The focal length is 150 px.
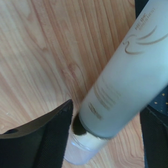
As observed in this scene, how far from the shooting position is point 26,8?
0.364 feet

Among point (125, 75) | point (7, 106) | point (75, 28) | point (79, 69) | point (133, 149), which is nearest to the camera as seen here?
point (125, 75)

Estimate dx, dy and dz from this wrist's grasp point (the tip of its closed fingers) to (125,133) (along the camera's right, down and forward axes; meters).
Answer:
(0.031, 0.043, 0.040)

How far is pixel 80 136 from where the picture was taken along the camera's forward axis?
12.9 cm

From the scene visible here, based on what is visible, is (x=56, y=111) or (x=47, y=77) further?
(x=47, y=77)

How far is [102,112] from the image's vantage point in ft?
0.359

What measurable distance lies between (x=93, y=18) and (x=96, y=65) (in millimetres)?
39

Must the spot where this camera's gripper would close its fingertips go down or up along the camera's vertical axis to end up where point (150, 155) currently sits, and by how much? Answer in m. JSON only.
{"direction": "down", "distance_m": 0.032}

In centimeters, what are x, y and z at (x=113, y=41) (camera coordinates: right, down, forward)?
(2.3, -3.3, 11.8)

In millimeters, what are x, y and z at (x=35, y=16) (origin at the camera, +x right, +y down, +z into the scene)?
(-34, -48, 113)

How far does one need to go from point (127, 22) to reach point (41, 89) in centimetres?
10.0

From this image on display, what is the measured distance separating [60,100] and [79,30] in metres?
0.076

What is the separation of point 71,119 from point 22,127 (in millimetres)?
62

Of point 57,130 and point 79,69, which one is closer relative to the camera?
point 57,130

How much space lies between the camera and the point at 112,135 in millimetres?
121

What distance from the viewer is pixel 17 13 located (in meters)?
0.114

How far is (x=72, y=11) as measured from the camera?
0.108 metres

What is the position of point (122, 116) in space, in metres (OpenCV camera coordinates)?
(0.028, 0.023, 0.106)

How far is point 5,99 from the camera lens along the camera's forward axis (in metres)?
0.167

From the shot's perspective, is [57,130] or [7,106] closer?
[57,130]

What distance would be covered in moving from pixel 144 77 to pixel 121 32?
44 mm

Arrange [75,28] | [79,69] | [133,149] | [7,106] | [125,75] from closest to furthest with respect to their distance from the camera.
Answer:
[125,75] < [75,28] < [79,69] < [7,106] < [133,149]

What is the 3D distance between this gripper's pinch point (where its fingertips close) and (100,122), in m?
0.036

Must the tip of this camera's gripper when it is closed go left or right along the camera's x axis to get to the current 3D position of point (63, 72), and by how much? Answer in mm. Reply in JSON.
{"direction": "left", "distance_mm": 40}

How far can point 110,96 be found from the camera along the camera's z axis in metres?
0.102

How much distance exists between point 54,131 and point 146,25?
0.084m

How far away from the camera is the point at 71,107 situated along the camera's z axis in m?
0.145
